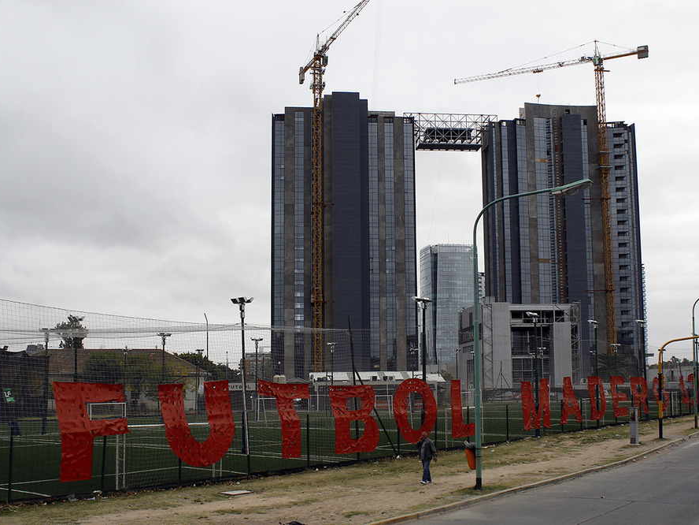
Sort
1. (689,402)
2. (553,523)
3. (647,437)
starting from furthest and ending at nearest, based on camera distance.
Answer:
(689,402)
(647,437)
(553,523)

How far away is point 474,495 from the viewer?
19334 millimetres

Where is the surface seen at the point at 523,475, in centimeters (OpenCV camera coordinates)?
(600, 737, 2359)

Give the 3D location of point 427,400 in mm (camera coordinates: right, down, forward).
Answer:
(3472, 6190, 30586)

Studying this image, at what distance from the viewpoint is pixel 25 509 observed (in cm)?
1749

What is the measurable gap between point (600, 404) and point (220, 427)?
1414 inches

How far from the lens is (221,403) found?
2318cm

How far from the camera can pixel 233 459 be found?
29.4 m

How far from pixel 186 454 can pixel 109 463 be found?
8.36 meters

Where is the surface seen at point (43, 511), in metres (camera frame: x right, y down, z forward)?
(-7.65, 6.24, 17.21)

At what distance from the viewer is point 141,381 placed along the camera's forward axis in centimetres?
2340

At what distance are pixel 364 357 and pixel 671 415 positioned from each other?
30663 millimetres

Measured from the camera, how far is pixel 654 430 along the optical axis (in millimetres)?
44520

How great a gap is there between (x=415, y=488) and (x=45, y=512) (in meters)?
10.5

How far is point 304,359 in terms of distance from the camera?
29.0 m

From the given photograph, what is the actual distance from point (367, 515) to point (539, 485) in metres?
7.11

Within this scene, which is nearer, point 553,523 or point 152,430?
point 553,523

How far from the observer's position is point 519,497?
63.3ft

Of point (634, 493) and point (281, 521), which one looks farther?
point (634, 493)

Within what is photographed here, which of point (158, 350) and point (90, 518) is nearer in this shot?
point (90, 518)

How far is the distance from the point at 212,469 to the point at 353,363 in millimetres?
8517

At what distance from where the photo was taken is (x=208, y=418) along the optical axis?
74.4ft

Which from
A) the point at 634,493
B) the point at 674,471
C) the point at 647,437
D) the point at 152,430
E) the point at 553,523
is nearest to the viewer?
the point at 553,523
